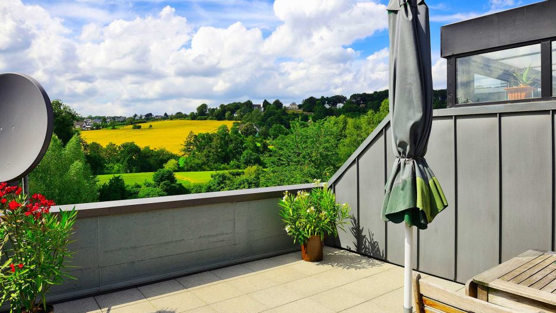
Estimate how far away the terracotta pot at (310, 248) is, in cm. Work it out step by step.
Edges: (312, 235), (312, 262)
Real size ~ 34.0 cm
Apparent size = 262 - 235 = 27 px
Focal length ~ 380 px
Distance = focal length * real size / apparent size = 380 * 34.0 / 27 = 478.5 cm
